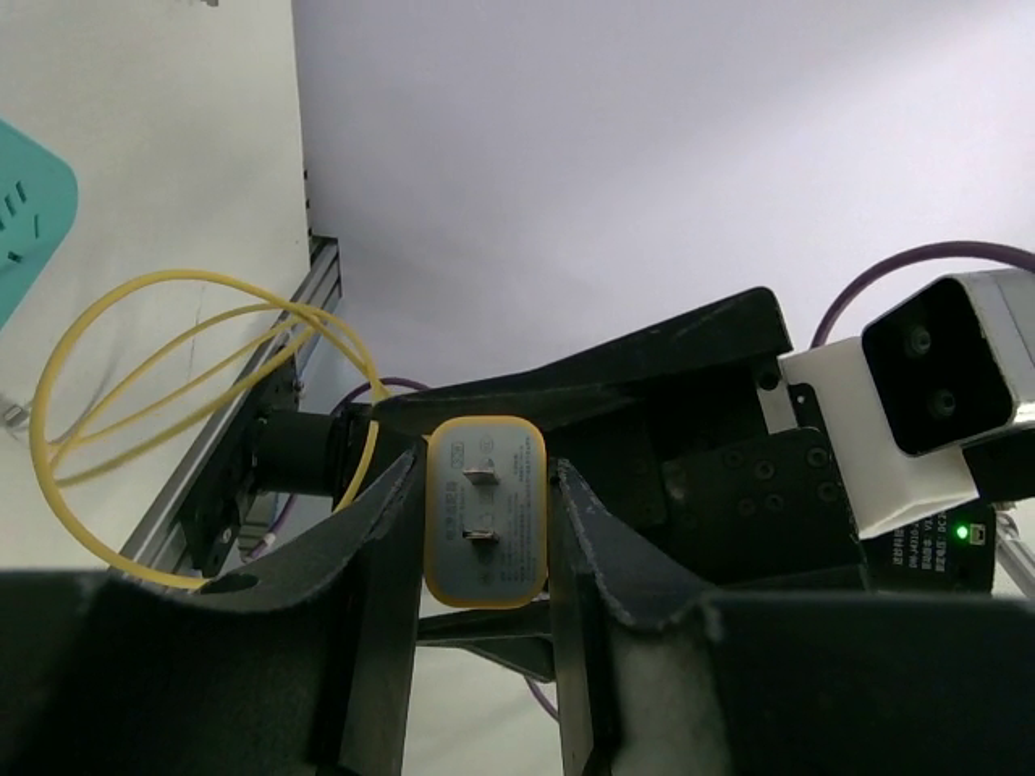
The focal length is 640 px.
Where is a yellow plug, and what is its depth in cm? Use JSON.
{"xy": [485, 514], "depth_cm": 13.8}
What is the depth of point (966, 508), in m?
0.214
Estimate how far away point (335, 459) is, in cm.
45.8
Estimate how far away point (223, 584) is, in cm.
7.2
